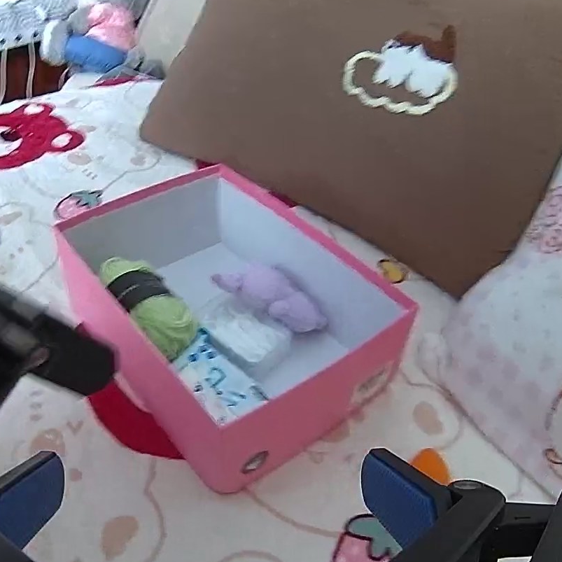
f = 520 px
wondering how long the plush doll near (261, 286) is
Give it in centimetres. about 9.8 centimetres
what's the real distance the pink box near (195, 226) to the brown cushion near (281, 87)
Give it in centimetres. about 23.5 centimetres
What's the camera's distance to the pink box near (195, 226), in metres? about 0.605 metres
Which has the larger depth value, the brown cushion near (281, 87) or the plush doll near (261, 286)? the brown cushion
